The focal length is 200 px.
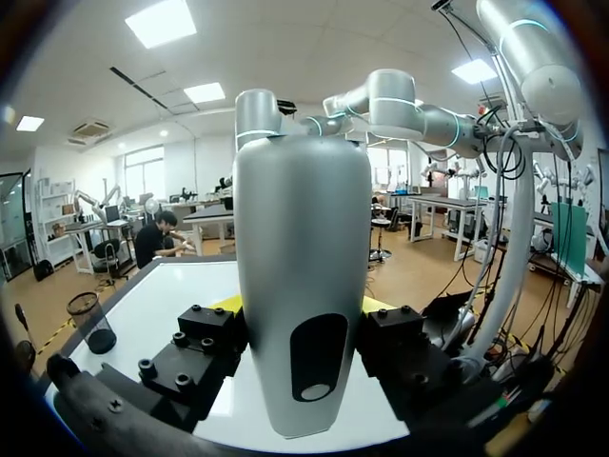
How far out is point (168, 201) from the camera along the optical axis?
184.11 inches

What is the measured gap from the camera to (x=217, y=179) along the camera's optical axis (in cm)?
489.6

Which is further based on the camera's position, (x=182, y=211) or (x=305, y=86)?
(x=182, y=211)

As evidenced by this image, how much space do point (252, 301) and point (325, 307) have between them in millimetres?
29

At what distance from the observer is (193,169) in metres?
4.738

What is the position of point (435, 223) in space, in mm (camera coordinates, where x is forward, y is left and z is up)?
(4021, -3118, -15)

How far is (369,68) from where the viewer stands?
6.906 ft

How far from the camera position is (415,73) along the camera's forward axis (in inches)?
78.57

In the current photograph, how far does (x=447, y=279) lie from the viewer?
171.8cm

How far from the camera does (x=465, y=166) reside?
2.555 m

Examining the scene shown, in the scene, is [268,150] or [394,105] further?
[394,105]

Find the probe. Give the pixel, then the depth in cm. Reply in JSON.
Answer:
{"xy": [300, 287], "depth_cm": 6.8}

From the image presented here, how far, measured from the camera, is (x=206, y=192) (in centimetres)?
490.7

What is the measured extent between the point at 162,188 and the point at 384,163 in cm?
632.1

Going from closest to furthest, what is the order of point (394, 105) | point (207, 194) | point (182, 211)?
point (394, 105)
point (182, 211)
point (207, 194)

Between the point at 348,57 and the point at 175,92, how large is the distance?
260.6 centimetres

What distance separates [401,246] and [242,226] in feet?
10.740

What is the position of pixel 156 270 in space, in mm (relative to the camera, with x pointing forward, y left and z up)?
(558, 519, -171)
